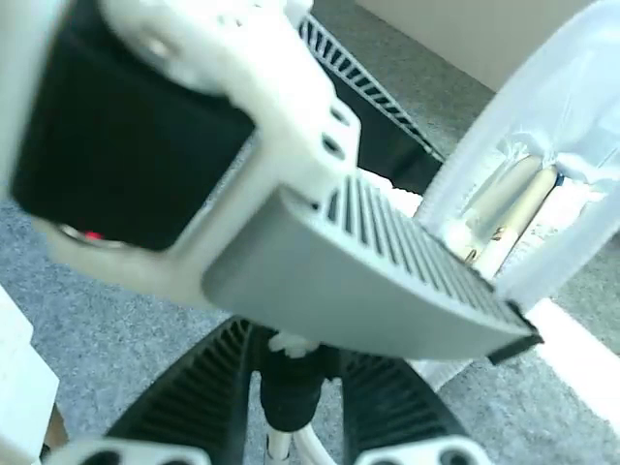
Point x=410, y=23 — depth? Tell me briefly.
The camera is separated from point x=410, y=23 by 568 mm.
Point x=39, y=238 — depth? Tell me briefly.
The camera is separated from point x=39, y=238 by 297 mm.
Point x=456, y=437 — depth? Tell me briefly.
The camera is separated from point x=456, y=437 by 78 mm.
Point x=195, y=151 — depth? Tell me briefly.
The camera is separated from point x=195, y=151 by 50 mm.
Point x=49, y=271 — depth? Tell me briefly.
The camera is separated from point x=49, y=271 by 282 mm.
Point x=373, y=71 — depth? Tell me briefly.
The camera is separated from point x=373, y=71 by 503 mm.
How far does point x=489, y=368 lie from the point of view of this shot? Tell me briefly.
The picture puts point x=489, y=368 at a depth of 277 mm.
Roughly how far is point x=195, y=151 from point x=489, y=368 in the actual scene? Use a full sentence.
Measured point to point, point x=195, y=151 and point x=489, y=368 are 274 mm apart.
